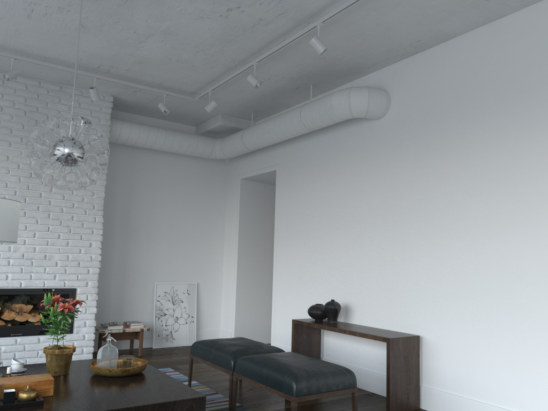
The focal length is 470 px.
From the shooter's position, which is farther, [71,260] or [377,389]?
[71,260]

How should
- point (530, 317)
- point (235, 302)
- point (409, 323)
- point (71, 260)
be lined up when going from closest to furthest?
point (530, 317), point (409, 323), point (71, 260), point (235, 302)

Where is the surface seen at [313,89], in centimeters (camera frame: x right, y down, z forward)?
(46, -135, 553)

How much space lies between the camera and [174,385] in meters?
3.07

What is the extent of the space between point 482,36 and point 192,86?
3.13 meters

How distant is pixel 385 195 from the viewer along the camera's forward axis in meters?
4.68

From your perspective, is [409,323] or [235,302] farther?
[235,302]

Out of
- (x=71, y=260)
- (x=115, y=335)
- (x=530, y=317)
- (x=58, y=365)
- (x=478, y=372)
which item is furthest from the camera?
(x=115, y=335)

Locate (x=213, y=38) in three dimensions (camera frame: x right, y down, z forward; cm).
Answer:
(-55, -153, 433)

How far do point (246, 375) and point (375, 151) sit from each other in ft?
8.30

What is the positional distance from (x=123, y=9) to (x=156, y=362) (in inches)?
152

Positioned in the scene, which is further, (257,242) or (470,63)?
(257,242)

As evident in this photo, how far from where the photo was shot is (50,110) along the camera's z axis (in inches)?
217

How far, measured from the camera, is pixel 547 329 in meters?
3.32

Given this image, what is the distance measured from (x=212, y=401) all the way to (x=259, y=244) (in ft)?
10.9

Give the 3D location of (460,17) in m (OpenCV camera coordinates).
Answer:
(1.51, -1.52, 3.84)

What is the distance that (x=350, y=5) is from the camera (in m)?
3.57

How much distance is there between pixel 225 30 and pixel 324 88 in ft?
5.39

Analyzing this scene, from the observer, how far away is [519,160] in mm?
3591

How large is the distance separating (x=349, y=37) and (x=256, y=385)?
3.03 meters

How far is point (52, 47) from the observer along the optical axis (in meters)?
4.62

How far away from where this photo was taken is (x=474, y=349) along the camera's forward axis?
148 inches

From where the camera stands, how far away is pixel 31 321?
17.2 feet
